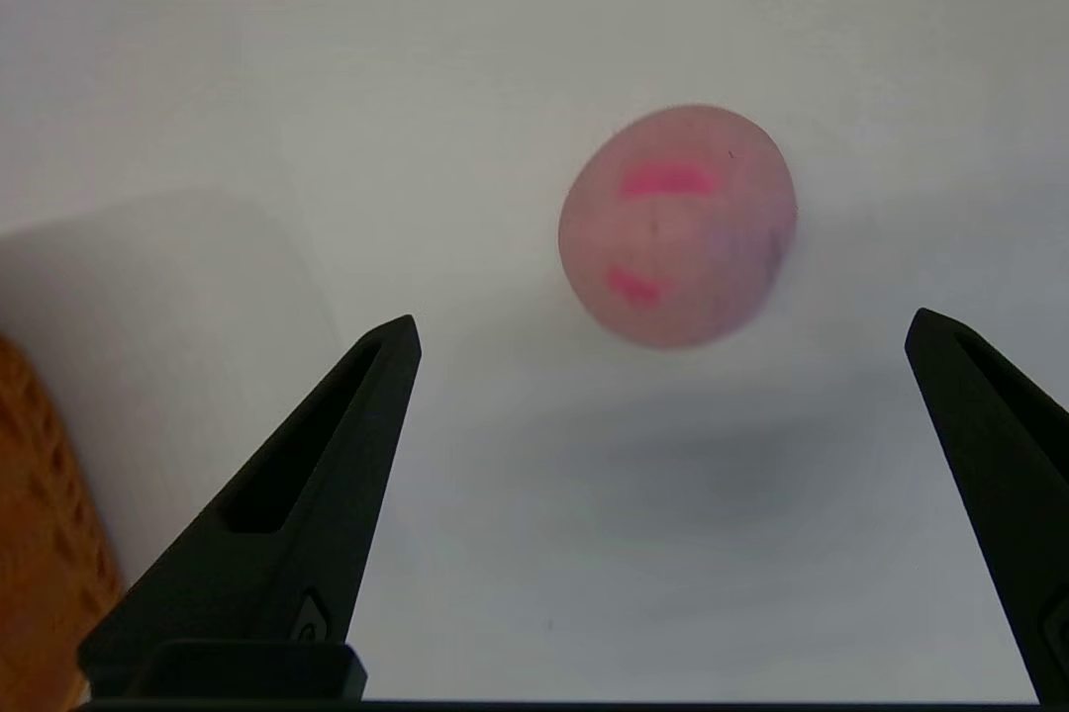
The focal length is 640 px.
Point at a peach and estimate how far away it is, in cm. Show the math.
Location: (678, 226)
Endpoints: (625, 337), (729, 112)
Size in the image = √((729 - 625)² + (337 - 112)²) = 248 px
True size ≈ 8.1 cm
Distance from the camera = focal length · true size / size in the image = 640 · 8.1 / 248 = 20.9 cm
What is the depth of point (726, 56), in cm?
20.5
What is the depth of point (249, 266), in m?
0.223
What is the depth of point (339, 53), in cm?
21.0
